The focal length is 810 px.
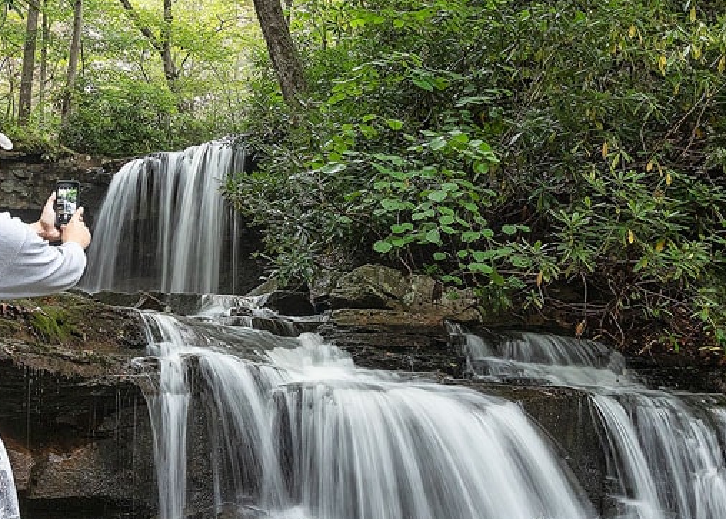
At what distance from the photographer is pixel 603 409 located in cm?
721

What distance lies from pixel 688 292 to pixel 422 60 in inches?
148

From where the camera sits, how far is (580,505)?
6701 millimetres

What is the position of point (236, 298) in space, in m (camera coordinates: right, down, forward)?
(-1.63, 0.50, 10.36)

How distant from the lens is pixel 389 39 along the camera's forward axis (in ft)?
32.7

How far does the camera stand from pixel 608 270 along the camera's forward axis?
28.6 feet

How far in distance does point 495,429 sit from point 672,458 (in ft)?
5.29

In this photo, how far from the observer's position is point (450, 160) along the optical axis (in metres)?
8.27

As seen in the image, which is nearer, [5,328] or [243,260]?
[5,328]

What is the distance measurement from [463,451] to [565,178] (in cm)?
324

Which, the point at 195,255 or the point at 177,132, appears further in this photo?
the point at 177,132

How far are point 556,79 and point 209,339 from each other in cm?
426

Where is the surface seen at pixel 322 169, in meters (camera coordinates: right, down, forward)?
(-0.42, -0.91, 8.31)

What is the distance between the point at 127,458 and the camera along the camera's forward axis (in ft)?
20.0

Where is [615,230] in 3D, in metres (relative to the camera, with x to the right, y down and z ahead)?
(2.30, -0.25, 7.69)

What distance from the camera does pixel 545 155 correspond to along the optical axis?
8844mm

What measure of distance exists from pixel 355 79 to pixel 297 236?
1.97 meters

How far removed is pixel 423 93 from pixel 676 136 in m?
2.74

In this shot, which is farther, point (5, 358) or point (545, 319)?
point (545, 319)

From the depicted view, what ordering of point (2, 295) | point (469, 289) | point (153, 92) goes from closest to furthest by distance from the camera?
point (2, 295), point (469, 289), point (153, 92)

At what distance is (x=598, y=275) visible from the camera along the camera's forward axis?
29.5ft

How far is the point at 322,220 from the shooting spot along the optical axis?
9573 millimetres

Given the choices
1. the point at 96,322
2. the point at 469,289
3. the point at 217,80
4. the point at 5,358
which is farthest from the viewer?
the point at 217,80
